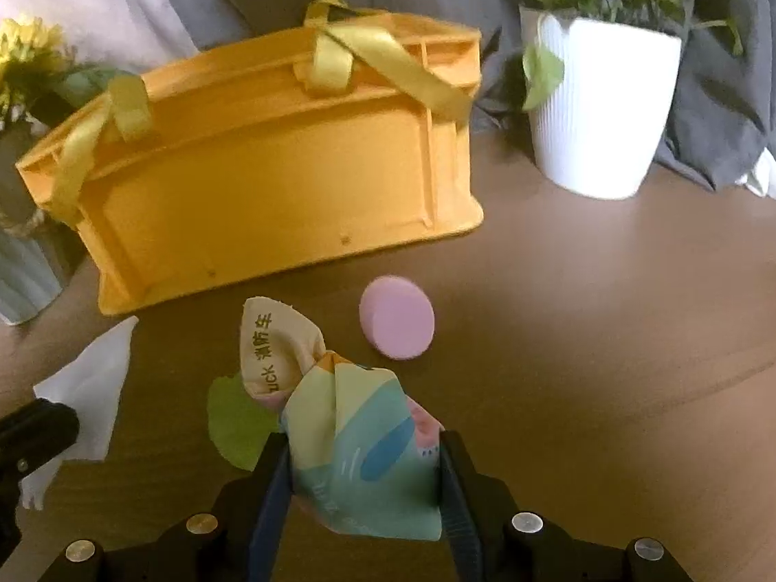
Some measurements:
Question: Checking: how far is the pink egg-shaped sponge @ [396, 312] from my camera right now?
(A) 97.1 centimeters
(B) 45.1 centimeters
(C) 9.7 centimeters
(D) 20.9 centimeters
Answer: D

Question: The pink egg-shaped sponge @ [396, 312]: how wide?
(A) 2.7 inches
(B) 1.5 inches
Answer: B

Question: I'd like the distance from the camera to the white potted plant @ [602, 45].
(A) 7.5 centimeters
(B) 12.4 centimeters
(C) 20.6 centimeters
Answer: C

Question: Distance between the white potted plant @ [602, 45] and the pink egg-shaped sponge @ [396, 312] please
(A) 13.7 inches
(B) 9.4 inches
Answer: B

